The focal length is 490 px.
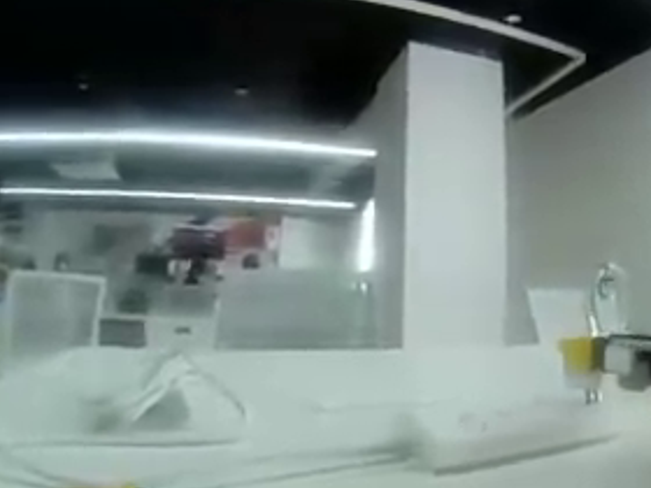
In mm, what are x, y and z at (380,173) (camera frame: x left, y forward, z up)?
(-389, 3527, 513)

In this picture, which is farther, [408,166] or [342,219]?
[342,219]

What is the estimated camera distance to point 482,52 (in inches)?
123.30

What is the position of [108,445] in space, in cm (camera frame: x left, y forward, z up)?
(18.9, 36.2, -16.4)

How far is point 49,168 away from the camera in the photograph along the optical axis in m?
4.514

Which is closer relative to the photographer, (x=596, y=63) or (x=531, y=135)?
(x=596, y=63)

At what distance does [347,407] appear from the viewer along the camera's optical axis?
544mm

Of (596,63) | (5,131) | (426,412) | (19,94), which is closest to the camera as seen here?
(426,412)

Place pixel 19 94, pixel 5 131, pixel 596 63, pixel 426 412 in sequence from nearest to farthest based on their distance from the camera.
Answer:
pixel 426 412, pixel 596 63, pixel 19 94, pixel 5 131

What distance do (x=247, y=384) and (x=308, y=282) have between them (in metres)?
0.766

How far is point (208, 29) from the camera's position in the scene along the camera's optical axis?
3060 mm

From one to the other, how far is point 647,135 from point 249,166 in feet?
11.866

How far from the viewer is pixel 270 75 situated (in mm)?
3688

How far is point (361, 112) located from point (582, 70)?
6.292 ft

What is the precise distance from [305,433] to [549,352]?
80.3 centimetres

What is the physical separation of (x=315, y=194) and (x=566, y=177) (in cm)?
250.2

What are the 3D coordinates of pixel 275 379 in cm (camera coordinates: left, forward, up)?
(7.8, 71.8, -20.2)

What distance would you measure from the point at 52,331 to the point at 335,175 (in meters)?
3.729

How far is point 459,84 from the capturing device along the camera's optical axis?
3111 mm

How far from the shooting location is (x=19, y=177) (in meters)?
4.413

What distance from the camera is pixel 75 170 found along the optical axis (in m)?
4.592

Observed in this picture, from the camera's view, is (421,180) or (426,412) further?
(421,180)

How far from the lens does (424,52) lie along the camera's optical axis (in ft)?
10.148
